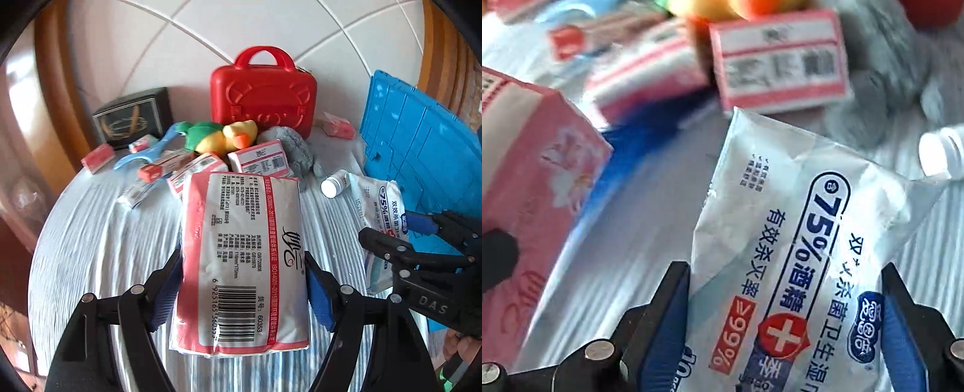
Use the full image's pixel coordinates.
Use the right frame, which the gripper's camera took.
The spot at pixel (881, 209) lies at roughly 10 cm from the camera.
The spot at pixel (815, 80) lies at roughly 34 cm from the camera.
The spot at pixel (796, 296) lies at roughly 11 cm from the camera.
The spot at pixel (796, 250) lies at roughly 11 cm from the camera.
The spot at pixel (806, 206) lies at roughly 11 cm from the camera.
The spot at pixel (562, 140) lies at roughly 14 cm from the camera.
